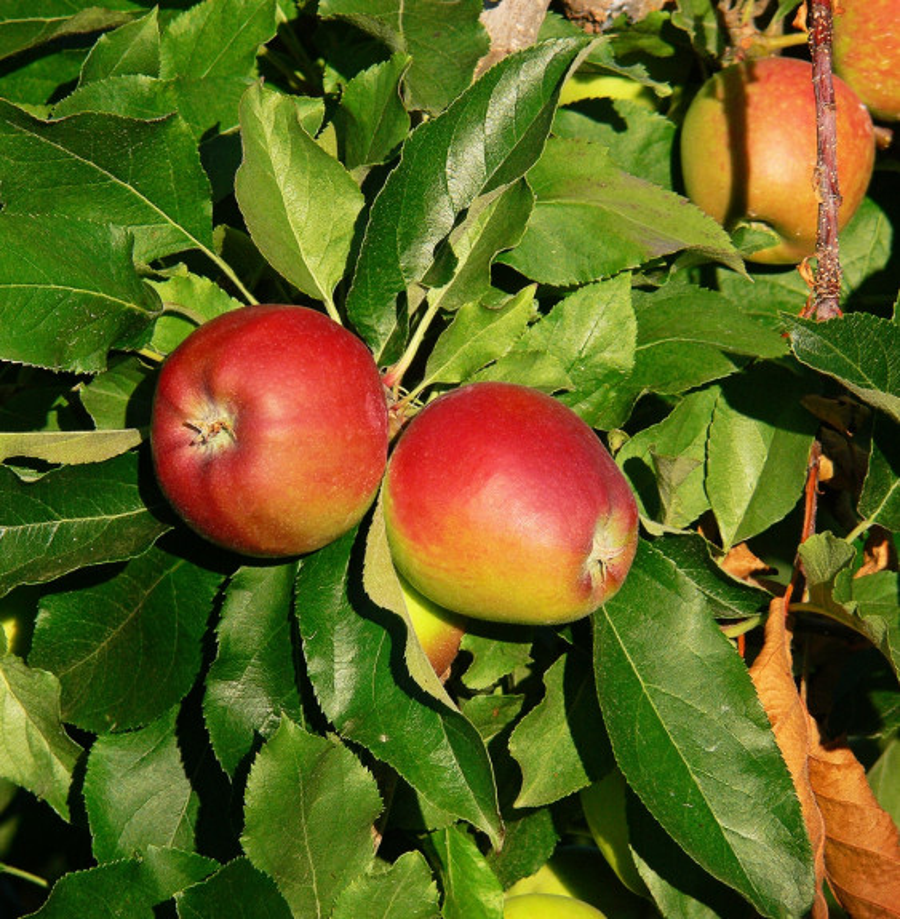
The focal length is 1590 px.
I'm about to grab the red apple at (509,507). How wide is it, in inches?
3 in
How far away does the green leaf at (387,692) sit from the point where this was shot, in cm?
43 cm
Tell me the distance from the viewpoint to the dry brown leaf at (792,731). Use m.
0.48 m
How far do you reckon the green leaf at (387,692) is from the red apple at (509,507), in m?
0.07 m
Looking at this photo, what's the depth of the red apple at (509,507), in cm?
40 cm
